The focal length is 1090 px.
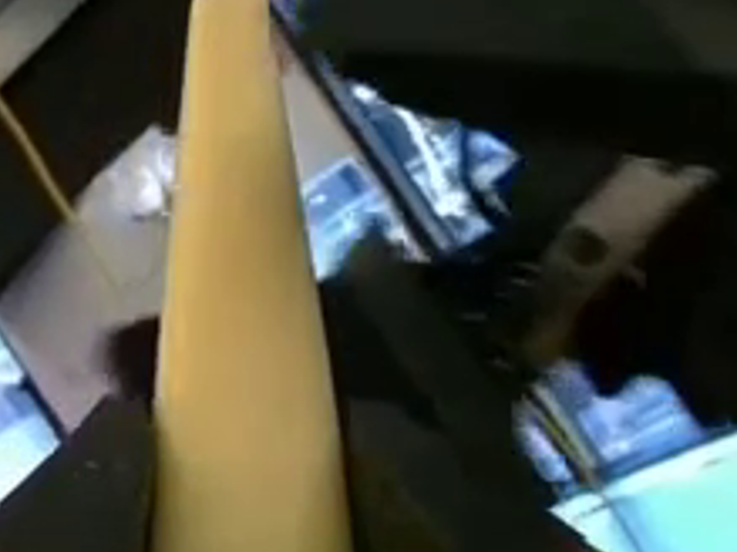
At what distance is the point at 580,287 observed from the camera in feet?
0.617

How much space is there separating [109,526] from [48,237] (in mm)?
3789

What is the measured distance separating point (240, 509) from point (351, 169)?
337.5 cm

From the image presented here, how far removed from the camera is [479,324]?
198 millimetres

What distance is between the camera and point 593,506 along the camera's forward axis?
3487mm

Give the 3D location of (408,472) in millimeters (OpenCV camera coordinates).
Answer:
(3, 15, 88)

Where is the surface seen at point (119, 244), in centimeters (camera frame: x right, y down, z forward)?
(-84.7, -10.8, 361.4)

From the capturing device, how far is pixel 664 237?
0.589 ft

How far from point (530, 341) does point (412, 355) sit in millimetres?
27

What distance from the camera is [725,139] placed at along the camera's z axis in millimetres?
124

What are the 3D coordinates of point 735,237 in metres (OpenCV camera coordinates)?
(0.052, -0.006, 0.174)

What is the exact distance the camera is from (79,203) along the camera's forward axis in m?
3.620

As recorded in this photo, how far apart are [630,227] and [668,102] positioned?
0.209ft

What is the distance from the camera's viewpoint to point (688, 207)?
6.91 inches

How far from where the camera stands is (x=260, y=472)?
0.096 metres

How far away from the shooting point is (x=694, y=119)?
4.78 inches
